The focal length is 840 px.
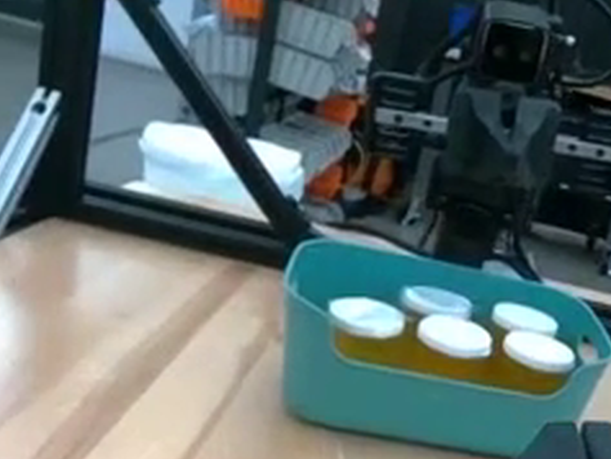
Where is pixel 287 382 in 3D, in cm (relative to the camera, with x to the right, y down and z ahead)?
(-1.0, 9.0, 49.8)

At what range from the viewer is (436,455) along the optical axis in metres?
0.484

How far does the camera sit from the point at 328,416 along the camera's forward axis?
486 millimetres

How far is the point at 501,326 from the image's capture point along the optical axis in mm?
533

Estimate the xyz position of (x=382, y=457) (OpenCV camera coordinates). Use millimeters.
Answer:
(44, 130, 472)

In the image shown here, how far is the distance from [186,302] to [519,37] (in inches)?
12.16

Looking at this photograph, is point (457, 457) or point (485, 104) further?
point (485, 104)

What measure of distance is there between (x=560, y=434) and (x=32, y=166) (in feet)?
2.275

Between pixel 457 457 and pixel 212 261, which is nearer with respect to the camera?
pixel 457 457

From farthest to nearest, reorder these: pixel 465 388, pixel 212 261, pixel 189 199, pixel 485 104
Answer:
pixel 189 199
pixel 212 261
pixel 485 104
pixel 465 388

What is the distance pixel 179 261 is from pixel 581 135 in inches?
13.86

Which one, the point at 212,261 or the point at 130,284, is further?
the point at 212,261

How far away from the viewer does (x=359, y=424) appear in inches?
19.10

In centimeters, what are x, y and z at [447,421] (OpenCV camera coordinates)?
(8.2, 11.2, 47.6)

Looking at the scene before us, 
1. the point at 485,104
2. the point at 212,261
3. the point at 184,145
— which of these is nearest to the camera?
the point at 485,104

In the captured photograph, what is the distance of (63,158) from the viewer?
777 mm

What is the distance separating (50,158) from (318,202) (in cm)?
248.7

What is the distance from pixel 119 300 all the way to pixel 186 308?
0.045m

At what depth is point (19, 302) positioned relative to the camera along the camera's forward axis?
603mm

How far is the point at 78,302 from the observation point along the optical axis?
61.9cm

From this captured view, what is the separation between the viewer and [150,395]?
50.5 centimetres

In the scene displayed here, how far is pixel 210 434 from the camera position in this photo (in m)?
0.472

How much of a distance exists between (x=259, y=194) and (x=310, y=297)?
0.664 ft
